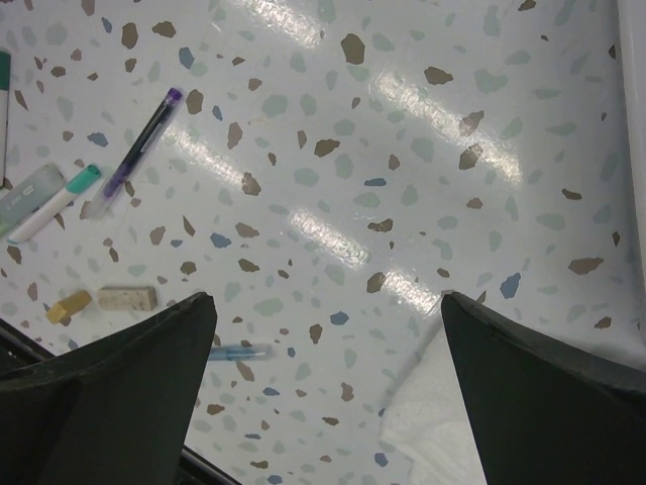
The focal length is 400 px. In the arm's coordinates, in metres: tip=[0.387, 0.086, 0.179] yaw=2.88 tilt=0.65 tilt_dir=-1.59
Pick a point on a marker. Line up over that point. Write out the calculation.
Marker: at (91, 174)
Going straight down, the gripper lands at: (368, 218)
Error right in the image: about -0.237 m
Error up in the image: about 0.032 m
Image right, in the arm's axes = (cos(yaw), sin(yaw)) = (cos(2.88), sin(2.88)) = (-0.966, 0.259)
Image up, in the arm's axes = (-sin(yaw), cos(yaw)) = (-0.259, -0.966)
Move = error right * image right + error up * image up = -0.237 * (-0.966, 0.259) + 0.032 * (-0.259, -0.966) = (0.221, -0.092) m
New position = tip + move = (0.387, 0.086) + (0.221, -0.092) = (0.608, -0.006) m
Length of the move = sqrt(0.221^2 + (-0.092)^2) = 0.239 m
Lined up already (within 0.02 m)? 0.239 >= 0.02, so no
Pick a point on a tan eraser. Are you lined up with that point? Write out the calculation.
Tan eraser: at (113, 297)
Going straight down, the gripper lands at: (368, 218)
Error right in the image: about -0.232 m
Error up in the image: about -0.081 m
Image right, in the arm's axes = (cos(yaw), sin(yaw)) = (cos(2.88), sin(2.88)) = (-0.966, 0.259)
Image up, in the arm's axes = (-sin(yaw), cos(yaw)) = (-0.259, -0.966)
Move = error right * image right + error up * image up = -0.232 * (-0.966, 0.259) + (-0.081) * (-0.259, -0.966) = (0.245, 0.018) m
New position = tip + move = (0.387, 0.086) + (0.245, 0.018) = (0.632, 0.104) m
Length of the move = sqrt(0.245^2 + 0.018^2) = 0.246 m
Lined up (within 0.02 m)? 0.246 >= 0.02, so no
